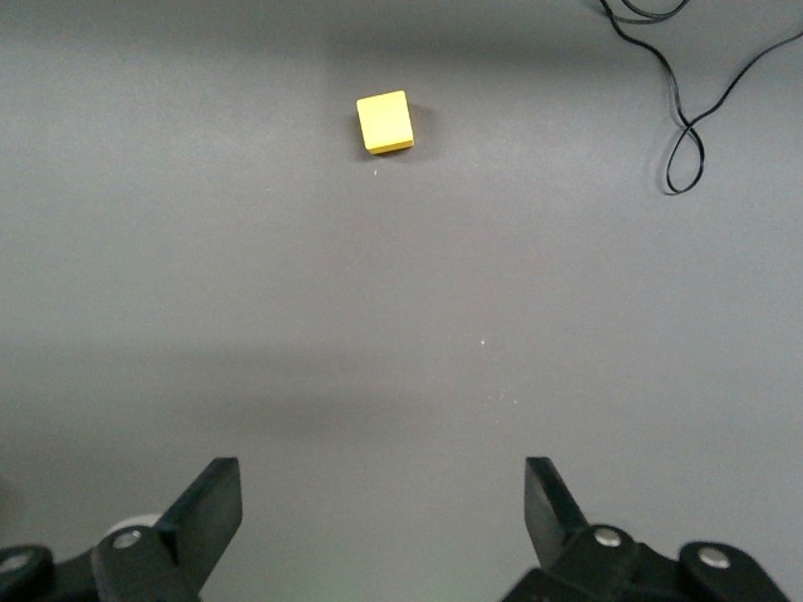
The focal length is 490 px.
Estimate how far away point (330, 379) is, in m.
0.594
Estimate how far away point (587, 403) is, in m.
0.591
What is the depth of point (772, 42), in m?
0.519
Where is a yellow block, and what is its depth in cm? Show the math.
Position in the image: (383, 113)
Endpoints: (380, 95), (391, 149)
Size in the image = sqrt((391 - 380)^2 + (149 - 95)^2) = 55 px
Actual size ≈ 5.5 cm
Distance = focal length * actual size / size in the image = 490 * 5.5 / 55 = 49.0 cm
